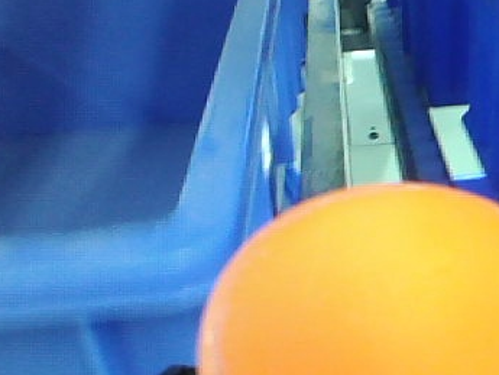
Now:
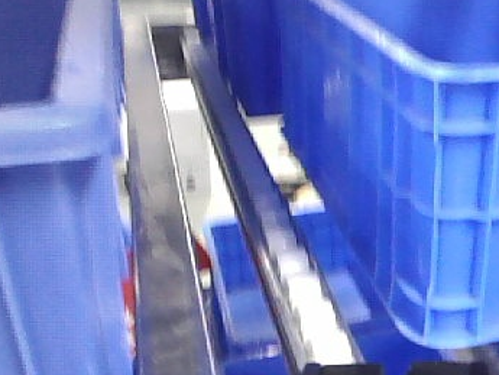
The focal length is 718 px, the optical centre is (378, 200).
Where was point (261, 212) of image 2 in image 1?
hidden
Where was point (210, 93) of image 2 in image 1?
[392, 70]
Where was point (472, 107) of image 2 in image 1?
out of view
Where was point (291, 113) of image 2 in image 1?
[477, 109]
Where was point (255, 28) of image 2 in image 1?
[442, 4]
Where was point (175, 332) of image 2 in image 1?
out of view
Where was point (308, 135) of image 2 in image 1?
[495, 142]
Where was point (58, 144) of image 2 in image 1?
[171, 280]
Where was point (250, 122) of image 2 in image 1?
[433, 112]
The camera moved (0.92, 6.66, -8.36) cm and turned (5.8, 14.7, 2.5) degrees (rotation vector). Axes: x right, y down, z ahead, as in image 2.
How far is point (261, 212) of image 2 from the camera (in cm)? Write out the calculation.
Match in image 1: hidden, so can't triangulate
Estimated depth ≈ 53.7 cm
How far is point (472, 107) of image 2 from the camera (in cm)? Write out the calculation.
Match in image 1: out of view, so can't triangulate
Estimated depth ≈ 36.3 cm
